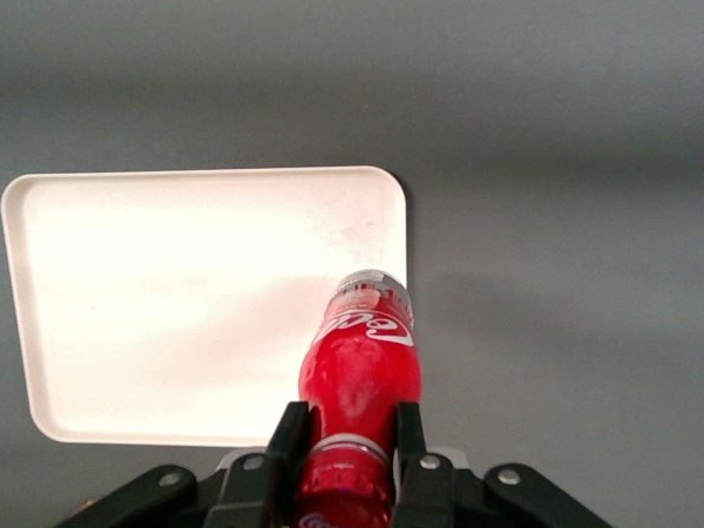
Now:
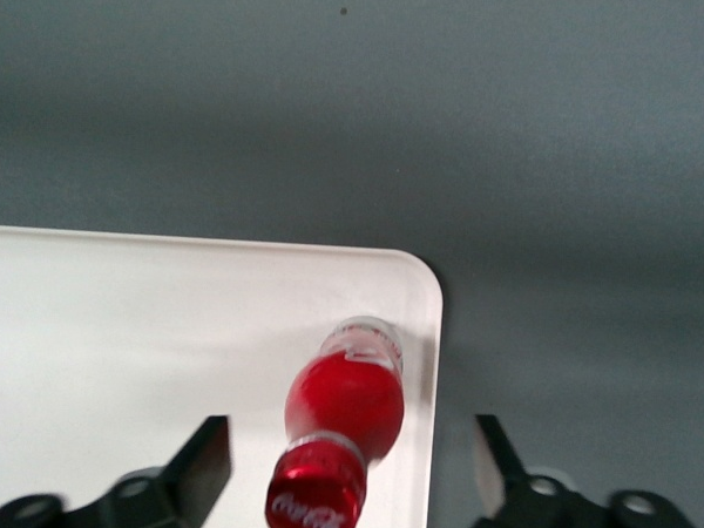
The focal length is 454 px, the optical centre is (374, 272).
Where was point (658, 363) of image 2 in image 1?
[575, 239]
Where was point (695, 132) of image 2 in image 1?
[597, 55]
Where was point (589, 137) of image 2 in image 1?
[513, 67]
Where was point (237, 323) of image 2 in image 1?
[257, 231]
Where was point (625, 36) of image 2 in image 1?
out of view
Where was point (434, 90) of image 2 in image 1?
[390, 39]
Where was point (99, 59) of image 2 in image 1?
[133, 37]
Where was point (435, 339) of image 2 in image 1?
[404, 233]
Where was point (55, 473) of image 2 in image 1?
[139, 349]
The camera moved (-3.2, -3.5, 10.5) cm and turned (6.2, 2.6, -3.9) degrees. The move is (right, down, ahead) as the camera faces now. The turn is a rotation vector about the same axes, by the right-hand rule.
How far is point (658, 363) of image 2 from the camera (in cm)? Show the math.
In image 1: (575, 239)
Lens distortion: small
Corrected for the turn = (575, 239) rotated by (-6.2, -2.6, 3.9) degrees = (551, 301)
Parallax in x = 551 - 658 = -107 px
Pixels from centre = 551 - 374 = 177 px
Depth = (focal length * move right - pixels from centre * move ahead) / parallax = (454 * (-3.2) - 177 * 10.5) / (-107) = (-1452.8 - 1858.5) / (-107) = -3311.3 / (-107) = 30.9 cm
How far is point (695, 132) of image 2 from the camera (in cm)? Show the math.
In image 1: (597, 55)
Lens distortion: small
Corrected for the turn = (597, 55) rotated by (-6.2, -2.6, 3.9) degrees = (575, 130)
Parallax in x = 575 - 695 = -120 px
Pixels from centre = 575 - 374 = 201 px
Depth = (focal length * move right - pixels from centre * move ahead) / parallax = (454 * (-3.2) - 201 * 10.5) / (-120) = (-1452.8 - 2110.5) / (-120) = -3563.3 / (-120) = 29.7 cm
